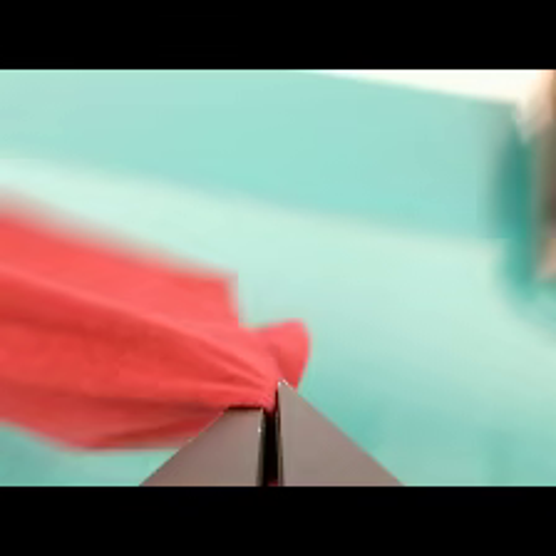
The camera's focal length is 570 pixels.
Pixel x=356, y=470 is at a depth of 4 in.
